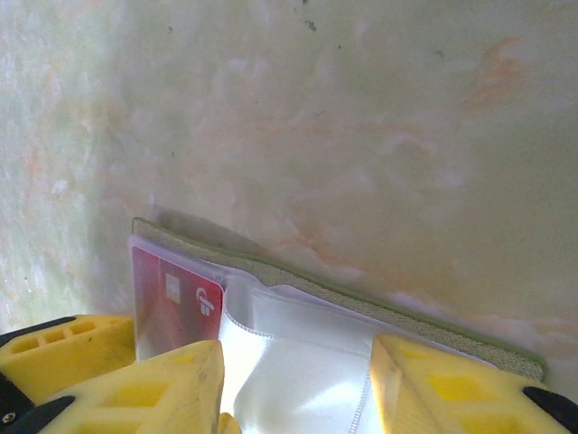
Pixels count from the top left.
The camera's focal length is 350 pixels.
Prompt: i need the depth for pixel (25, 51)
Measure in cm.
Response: Close to 22.4 centimetres.

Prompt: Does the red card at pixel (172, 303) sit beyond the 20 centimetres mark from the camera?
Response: No

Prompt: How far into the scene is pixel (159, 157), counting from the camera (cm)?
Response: 15.3 centimetres from the camera.

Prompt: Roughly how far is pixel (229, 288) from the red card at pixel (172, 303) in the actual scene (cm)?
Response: It comes to 3.9 centimetres.

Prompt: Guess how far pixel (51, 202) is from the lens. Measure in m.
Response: 0.245 metres.

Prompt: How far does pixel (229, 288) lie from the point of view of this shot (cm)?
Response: It's roughly 12.2 centimetres from the lens.

